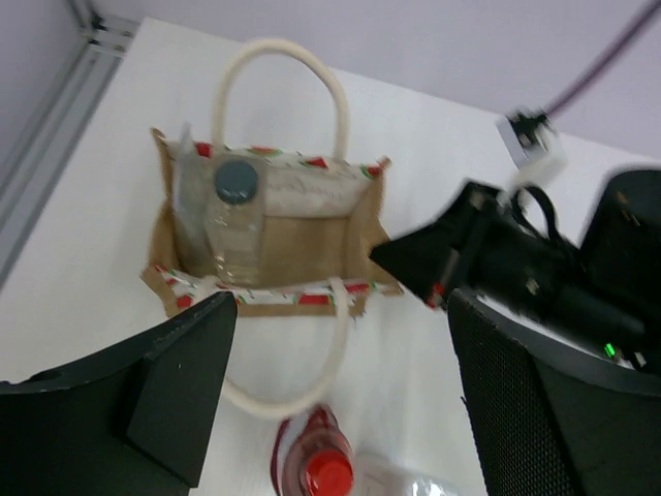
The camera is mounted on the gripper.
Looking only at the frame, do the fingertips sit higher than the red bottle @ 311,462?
Yes.
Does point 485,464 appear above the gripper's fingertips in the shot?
No.
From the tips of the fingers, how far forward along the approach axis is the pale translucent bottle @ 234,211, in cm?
About 15.1 cm, forward only.
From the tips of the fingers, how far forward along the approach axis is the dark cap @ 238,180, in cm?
About 16.5 cm, forward only.
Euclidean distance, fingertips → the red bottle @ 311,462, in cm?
It's 14.9 cm.
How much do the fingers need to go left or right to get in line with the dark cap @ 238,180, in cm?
8.0 cm to the left.
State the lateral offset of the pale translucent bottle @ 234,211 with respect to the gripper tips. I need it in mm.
It's 84 mm to the left.
